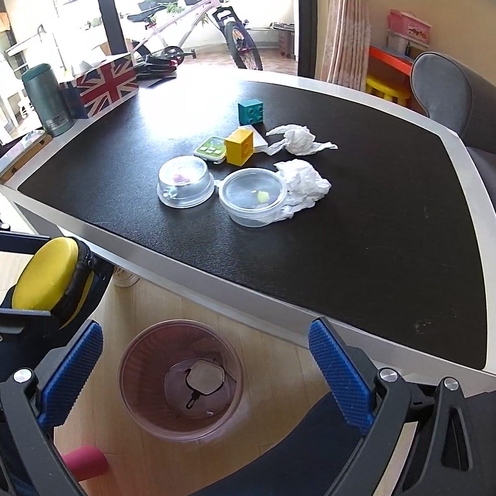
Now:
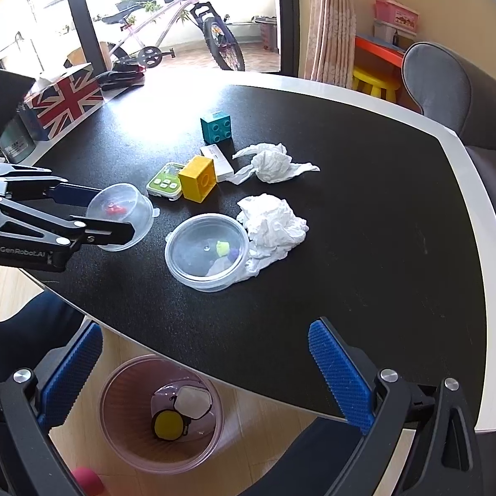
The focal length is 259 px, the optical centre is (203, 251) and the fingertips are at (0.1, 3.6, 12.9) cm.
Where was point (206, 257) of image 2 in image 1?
[253, 196]
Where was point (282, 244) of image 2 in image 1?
[311, 194]
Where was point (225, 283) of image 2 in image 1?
[266, 221]
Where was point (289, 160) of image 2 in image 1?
[313, 139]
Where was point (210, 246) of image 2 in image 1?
[255, 190]
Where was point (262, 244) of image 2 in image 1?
[296, 191]
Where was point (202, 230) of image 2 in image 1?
[247, 181]
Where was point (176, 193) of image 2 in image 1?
[221, 158]
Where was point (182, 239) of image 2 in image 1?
[232, 185]
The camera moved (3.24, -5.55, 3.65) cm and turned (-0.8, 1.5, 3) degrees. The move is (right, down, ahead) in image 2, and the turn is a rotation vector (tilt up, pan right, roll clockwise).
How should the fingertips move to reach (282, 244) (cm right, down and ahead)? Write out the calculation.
Match in image 1: (311, 194)
Lens distortion: too large to triangulate
Depth ≈ 18.6 cm
Right of the camera = (x − centre x) × depth / focal length = (282 − 203) × 18.6 / 259 = 5.7 cm
Down from the camera = (y − centre y) × depth / focal length = (244 − 251) × 18.6 / 259 = -0.5 cm
Offset = (right, down, depth) − fingertips = (5.7, -0.5, 18.6) − (0.1, 3.6, 12.9) = (5.6, -4.1, 5.7) cm
Between the fingers? no
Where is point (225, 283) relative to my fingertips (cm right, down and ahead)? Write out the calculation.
Match in image 1: (266, 221)
Lens distortion: small
Corrected for the turn = (266, 221) rotated by (0.8, -1.5, -3) degrees = (257, 214)
Parallax in y = 214 − 283 = -69 px
Pixels from centre = 214 − 251 = -37 px
Depth = (focal length × move down − pixels from centre × move ahead) / parallax = (259 × (-5.55) − (-37) × 3.65) / (-69) = (-1437.45 − (-135.05)) / (-69) = -1302.4 / (-69) = 18.9 cm
Right of the camera = (x − centre x) × depth / focal length = (225 − 203) × 18.9 / 259 = 1.6 cm
Down from the camera = (y − centre y) × depth / focal length = (283 − 251) × 18.9 / 259 = 2.3 cm
Offset = (right, down, depth) − fingertips = (1.6, 2.3, 18.9) − (0.1, 3.6, 12.9) = (1.5, -1.3, 6.0) cm
Between the fingers? no
